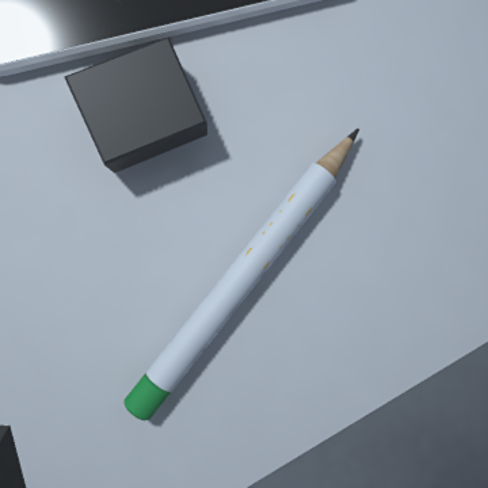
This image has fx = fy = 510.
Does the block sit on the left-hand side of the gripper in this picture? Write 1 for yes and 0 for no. 1
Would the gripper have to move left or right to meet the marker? Left
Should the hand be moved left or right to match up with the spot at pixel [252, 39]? Left
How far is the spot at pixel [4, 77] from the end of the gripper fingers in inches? 7.3 inches
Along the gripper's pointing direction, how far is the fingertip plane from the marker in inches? 4.2 inches
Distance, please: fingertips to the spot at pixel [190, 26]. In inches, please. 6.7 inches
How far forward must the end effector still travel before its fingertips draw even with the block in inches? 4.9 inches
